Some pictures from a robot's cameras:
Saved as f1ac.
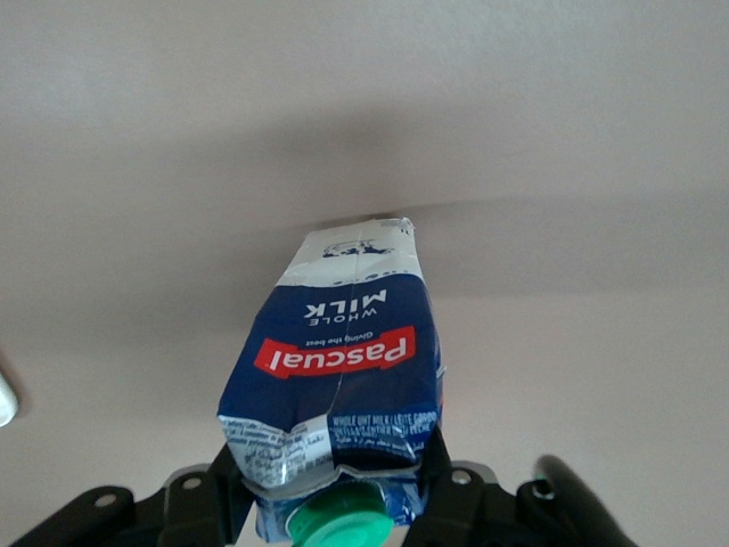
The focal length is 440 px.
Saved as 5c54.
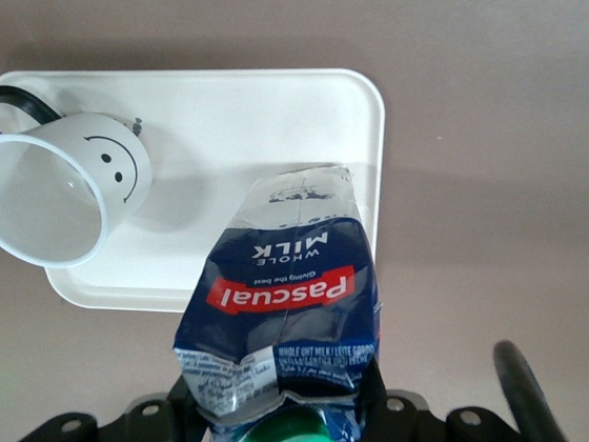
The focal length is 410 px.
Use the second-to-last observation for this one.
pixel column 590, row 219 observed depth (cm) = 32.5
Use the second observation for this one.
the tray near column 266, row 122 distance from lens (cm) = 31.1
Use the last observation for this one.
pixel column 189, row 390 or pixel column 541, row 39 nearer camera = pixel column 189, row 390
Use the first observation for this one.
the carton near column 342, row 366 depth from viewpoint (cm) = 13.8
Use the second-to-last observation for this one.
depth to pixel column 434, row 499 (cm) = 10.5
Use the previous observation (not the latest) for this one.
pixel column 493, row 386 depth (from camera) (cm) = 40.0
